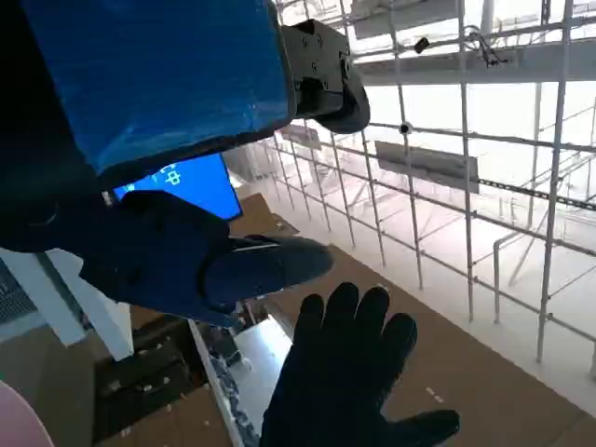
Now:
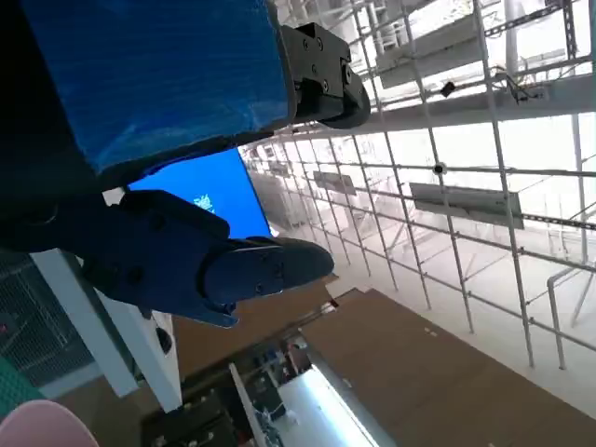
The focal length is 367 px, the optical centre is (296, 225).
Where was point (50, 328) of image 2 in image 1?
out of view
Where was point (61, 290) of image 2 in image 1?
out of view
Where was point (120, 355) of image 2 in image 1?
[65, 304]
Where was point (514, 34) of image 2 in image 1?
out of view
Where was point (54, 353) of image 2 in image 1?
out of view
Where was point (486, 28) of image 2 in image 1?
out of view
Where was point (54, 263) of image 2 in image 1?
out of view
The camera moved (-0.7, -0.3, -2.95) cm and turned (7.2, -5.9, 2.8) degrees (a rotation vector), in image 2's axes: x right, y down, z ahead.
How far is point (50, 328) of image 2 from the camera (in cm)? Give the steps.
In image 1: out of view, so can't triangulate
Depth by eye: about 115.2 cm
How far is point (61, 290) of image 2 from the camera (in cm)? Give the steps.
In image 1: out of view, so can't triangulate
Depth by eye: about 88.2 cm
